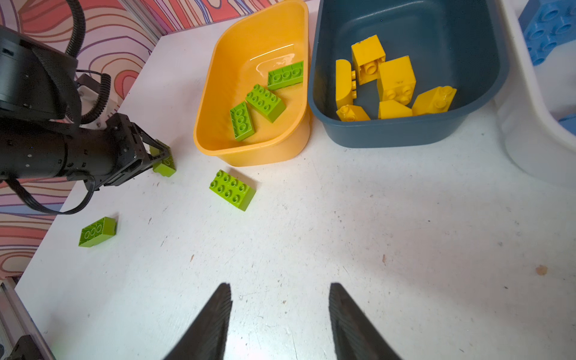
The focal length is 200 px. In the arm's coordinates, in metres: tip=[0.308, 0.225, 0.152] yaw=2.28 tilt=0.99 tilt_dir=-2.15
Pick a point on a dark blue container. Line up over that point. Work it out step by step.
Dark blue container: at (448, 33)
Where the gripper would land: (326, 289)
Offset right in the picture ≈ 0.187 m
Offset up in the picture ≈ 0.264 m
Picture right, in the arm's axes = (cos(yaw), sin(yaw)) = (cos(2.28), sin(2.28)) = (-0.651, 0.759)
Picture up, in the arm's axes = (-sin(yaw), cos(yaw)) = (-0.759, -0.651)
Move = offset right · picture right + offset up · picture up = 0.187 · (-0.651, 0.759) + 0.264 · (-0.759, -0.651) = (-0.322, -0.030) m
Target = tip + move = (0.308, 0.225) + (-0.322, -0.030) = (-0.014, 0.195) m
Length of the move = √((-0.322)² + (-0.030)²) = 0.323 m
Lined up to begin with (within 0.02 m)? 0.323 ≥ 0.02, so no
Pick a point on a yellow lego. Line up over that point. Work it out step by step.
Yellow lego: at (369, 55)
Where the gripper would land: (326, 289)
Offset right in the picture ≈ 0.091 m
Offset up in the picture ≈ 0.244 m
Picture right, in the arm's axes = (cos(yaw), sin(yaw)) = (cos(2.28), sin(2.28)) = (-0.651, 0.759)
Picture up, in the arm's axes = (-sin(yaw), cos(yaw)) = (-0.759, -0.651)
Move = offset right · picture right + offset up · picture up = 0.091 · (-0.651, 0.759) + 0.244 · (-0.759, -0.651) = (-0.244, -0.090) m
Target = tip + move = (0.308, 0.225) + (-0.244, -0.090) = (0.064, 0.135) m
Length of the move = √((-0.244)² + (-0.090)²) = 0.260 m
Lined up to begin with (within 0.02 m)? 0.260 ≥ 0.02, so no
